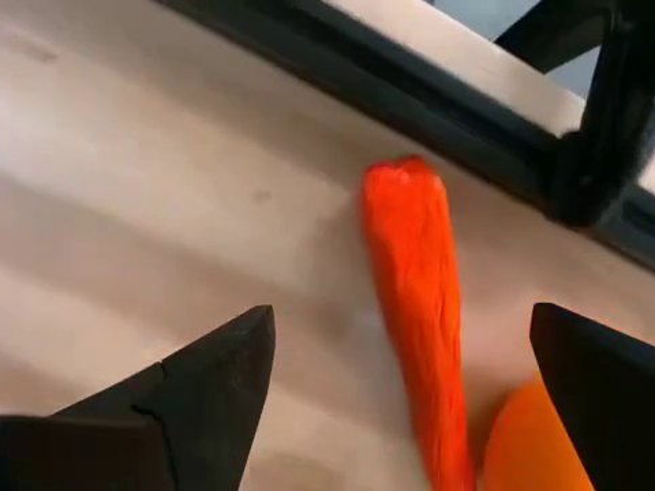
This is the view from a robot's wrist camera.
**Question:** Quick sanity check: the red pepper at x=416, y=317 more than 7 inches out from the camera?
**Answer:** No

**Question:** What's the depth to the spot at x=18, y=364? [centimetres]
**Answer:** Around 14.6 centimetres.

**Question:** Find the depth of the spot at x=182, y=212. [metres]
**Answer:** Roughly 0.144 metres from the viewpoint.

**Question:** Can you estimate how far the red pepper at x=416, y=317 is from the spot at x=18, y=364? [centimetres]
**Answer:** 12.6 centimetres or so.

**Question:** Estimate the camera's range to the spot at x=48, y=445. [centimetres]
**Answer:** It's roughly 4.2 centimetres from the lens.

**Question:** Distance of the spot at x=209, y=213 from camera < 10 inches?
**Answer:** Yes

